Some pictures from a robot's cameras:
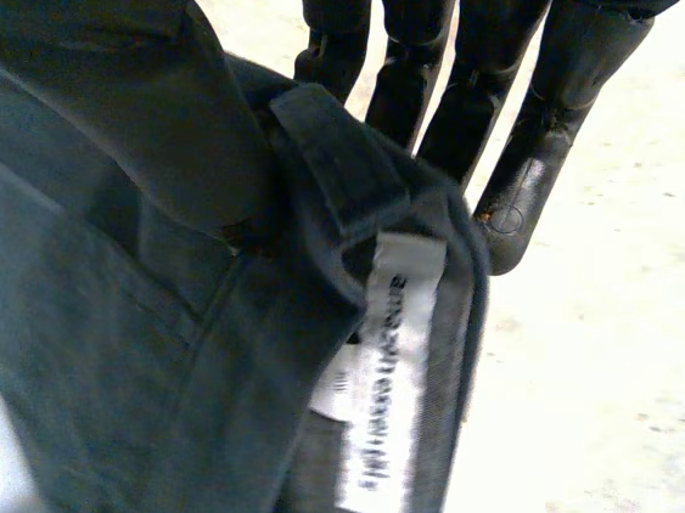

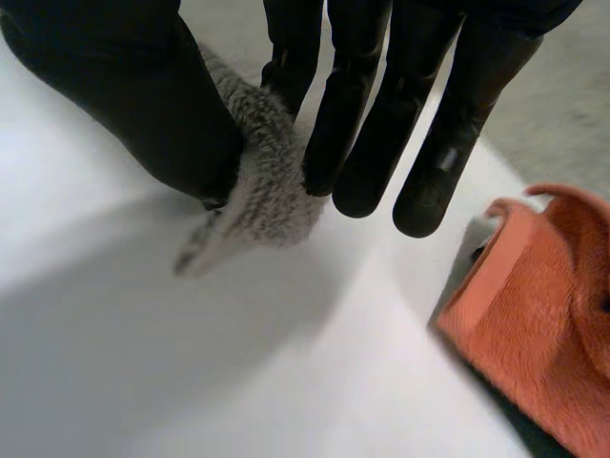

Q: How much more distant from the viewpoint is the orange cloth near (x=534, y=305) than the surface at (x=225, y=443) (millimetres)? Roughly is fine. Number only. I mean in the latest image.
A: 81
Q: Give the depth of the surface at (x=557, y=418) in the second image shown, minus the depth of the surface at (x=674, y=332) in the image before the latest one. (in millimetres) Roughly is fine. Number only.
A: -484
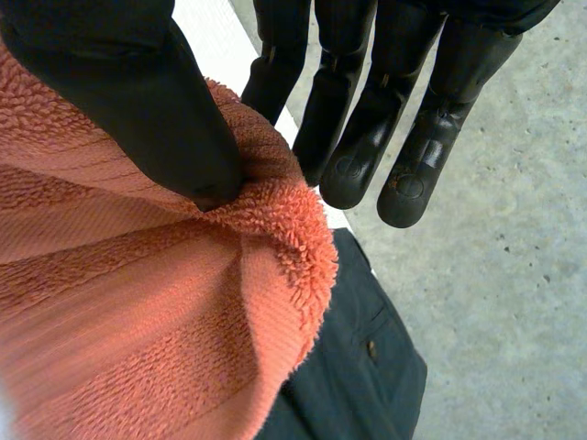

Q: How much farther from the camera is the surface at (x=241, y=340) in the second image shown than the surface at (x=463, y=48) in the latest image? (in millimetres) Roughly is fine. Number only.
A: 51
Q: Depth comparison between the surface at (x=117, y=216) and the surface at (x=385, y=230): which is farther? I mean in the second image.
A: surface at (x=385, y=230)
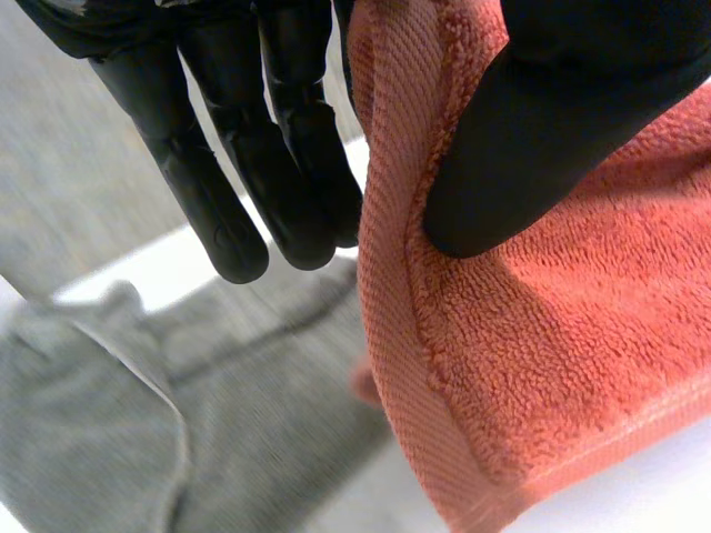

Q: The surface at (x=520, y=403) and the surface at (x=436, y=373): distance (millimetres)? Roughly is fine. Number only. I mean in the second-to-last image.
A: 145
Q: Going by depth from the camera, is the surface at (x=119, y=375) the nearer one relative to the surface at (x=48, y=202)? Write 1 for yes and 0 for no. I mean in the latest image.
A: 1
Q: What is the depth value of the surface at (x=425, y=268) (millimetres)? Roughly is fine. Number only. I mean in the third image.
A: 614
